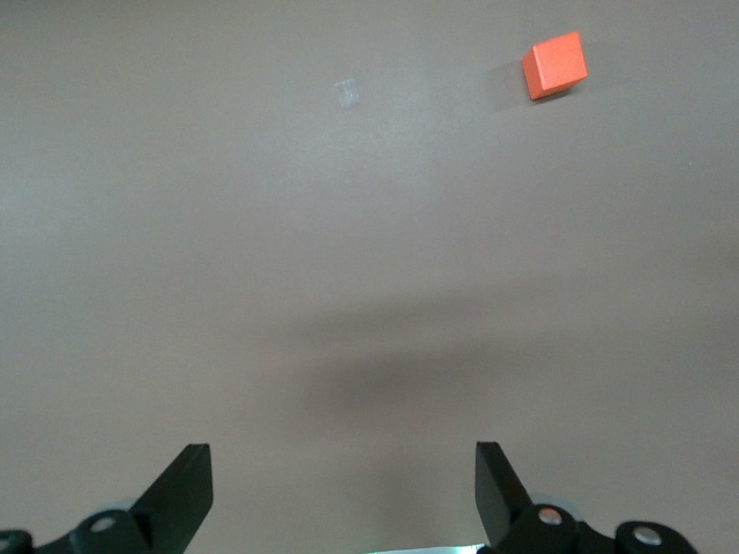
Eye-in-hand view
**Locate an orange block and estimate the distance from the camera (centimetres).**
554,65, 48.5 centimeters

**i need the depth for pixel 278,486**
63.8 centimeters.

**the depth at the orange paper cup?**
I'd need a view that shows the orange paper cup, and this one doesn't.

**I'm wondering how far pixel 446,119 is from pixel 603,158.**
19.6 centimeters.

